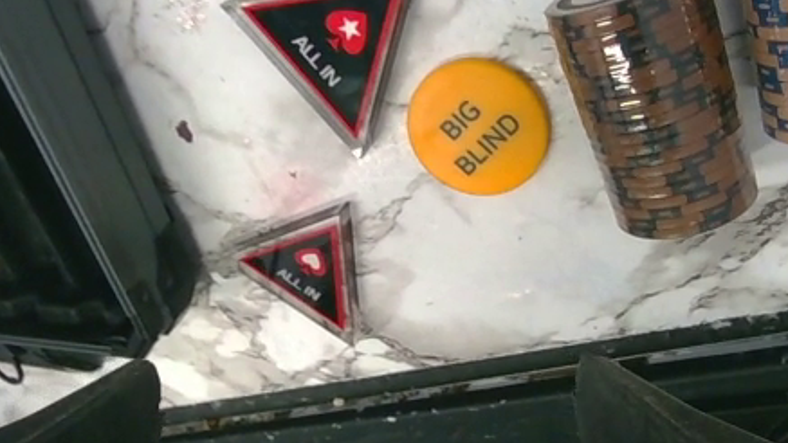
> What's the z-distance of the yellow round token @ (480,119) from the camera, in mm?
Its depth is about 235mm.
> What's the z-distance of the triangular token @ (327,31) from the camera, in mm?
Its depth is about 231mm.
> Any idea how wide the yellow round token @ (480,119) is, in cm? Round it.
Something like 5cm.
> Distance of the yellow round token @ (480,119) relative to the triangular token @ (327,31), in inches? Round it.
~2in
